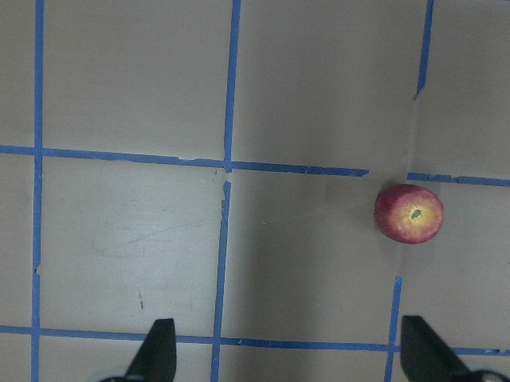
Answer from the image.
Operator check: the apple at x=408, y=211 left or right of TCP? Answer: Right
